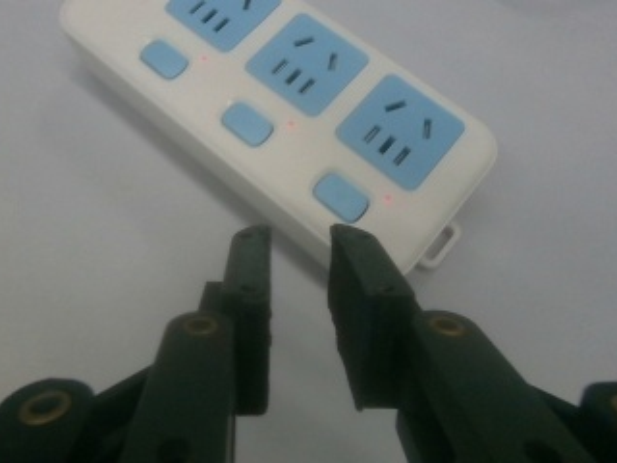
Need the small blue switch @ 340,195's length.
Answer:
about 0.7 in
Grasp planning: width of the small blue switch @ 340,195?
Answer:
about 0.4 in
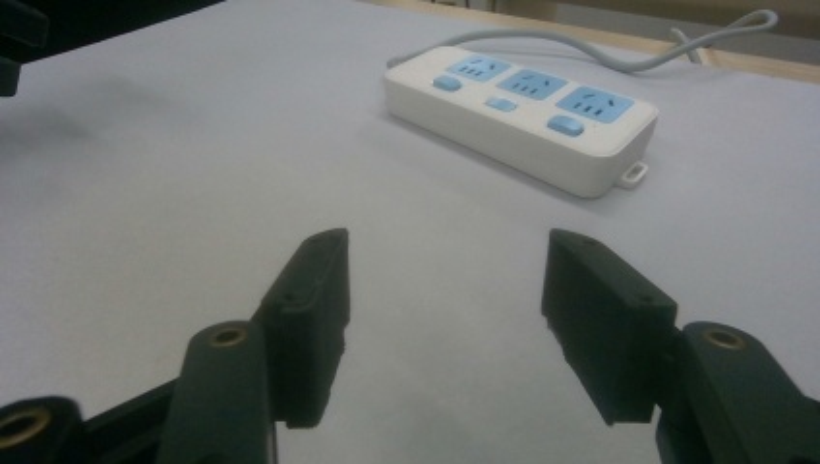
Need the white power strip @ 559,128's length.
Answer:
about 6.5 in
